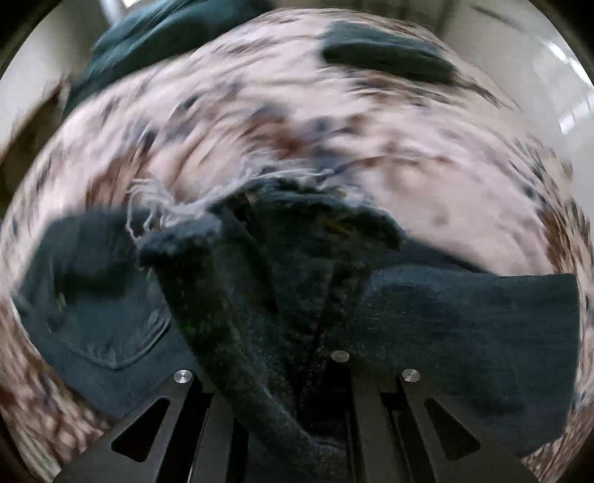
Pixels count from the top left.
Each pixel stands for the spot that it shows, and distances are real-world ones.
(1) What's the spatial distance between the spot at pixel [477, 297] and the spot at pixel [402, 363]?
Solution: 2.9 inches.
(2) From the camera, how far is the jeans at [463, 327]?
Solution: 4.1 inches.
(3) How long would a straight line from the spot at pixel [379, 296] to the spot at pixel [410, 358] be?
Solution: 1.5 inches.
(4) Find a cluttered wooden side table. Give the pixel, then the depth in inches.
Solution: Not found.
